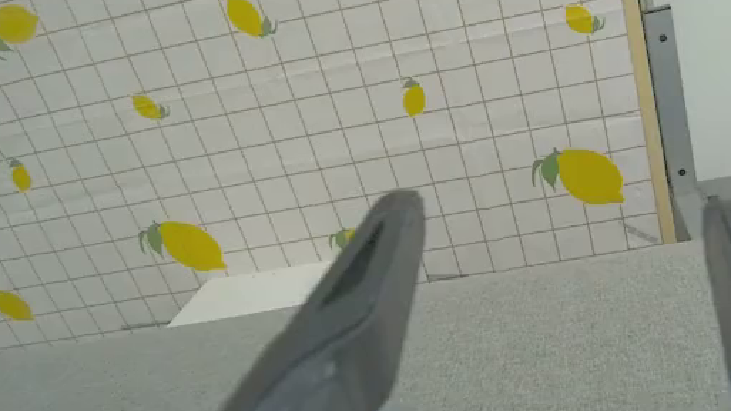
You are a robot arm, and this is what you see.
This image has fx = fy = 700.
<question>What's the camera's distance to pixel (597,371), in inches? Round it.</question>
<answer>approximately 13 inches</answer>
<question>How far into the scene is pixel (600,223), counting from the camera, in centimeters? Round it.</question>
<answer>approximately 92 centimeters</answer>
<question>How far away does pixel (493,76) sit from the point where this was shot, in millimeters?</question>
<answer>approximately 871 millimeters</answer>
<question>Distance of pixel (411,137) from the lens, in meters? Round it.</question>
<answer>approximately 0.94 meters</answer>
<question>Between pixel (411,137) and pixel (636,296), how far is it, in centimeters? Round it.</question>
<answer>approximately 59 centimeters</answer>
